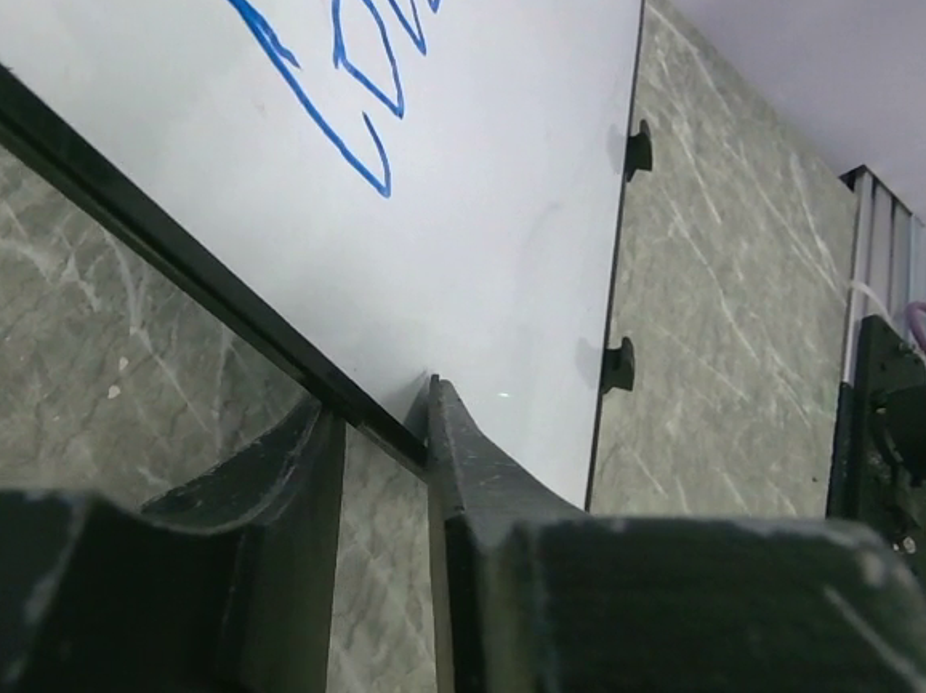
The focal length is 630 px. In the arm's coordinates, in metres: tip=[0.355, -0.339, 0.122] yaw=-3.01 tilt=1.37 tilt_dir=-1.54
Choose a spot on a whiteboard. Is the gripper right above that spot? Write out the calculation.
Whiteboard: at (515, 172)
Spot straight below the gripper: (391, 393)
Error right in the picture: about 0.047 m
Error up in the picture: about 0.091 m
Picture right, in the arm's axes = (cos(yaw), sin(yaw)) = (cos(-3.01), sin(-3.01)) = (-0.991, -0.131)
Picture up, in the arm's axes = (-sin(yaw), cos(yaw)) = (0.131, -0.991)
Move = error right * picture right + error up * picture up = 0.047 * (-0.991, -0.131) + 0.091 * (0.131, -0.991) = (-0.035, -0.096) m
Target = tip + move = (0.355, -0.339) + (-0.035, -0.096) = (0.320, -0.435) m
Distance to move = sqrt((-0.035)^2 + (-0.096)^2) = 0.102 m
Lined up (within 0.02 m)? 0.102 >= 0.02, so no
